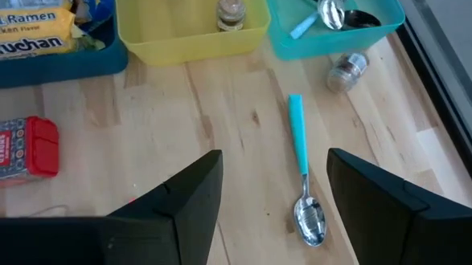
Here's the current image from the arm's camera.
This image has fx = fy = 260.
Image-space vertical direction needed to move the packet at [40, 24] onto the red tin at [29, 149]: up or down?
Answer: Down.
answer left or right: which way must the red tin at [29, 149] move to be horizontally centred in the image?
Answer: Right.
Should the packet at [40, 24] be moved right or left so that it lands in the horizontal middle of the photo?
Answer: Right.
